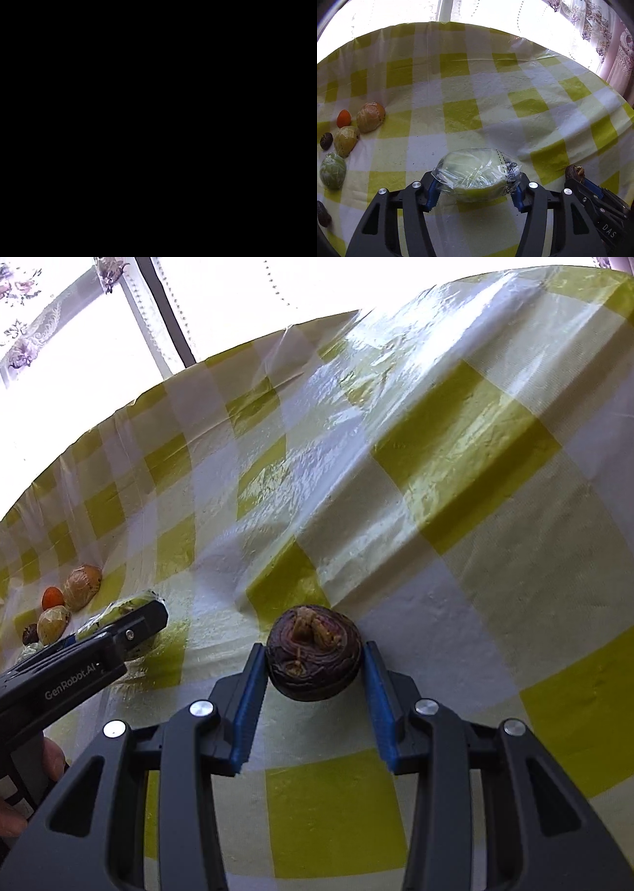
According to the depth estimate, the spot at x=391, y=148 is 5.6 inches from the camera.
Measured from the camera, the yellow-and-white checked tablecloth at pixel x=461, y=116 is 7.6 inches away.
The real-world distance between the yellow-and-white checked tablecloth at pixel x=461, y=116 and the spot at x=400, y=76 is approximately 6.0 inches.
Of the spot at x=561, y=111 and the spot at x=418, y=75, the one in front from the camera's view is the spot at x=561, y=111.
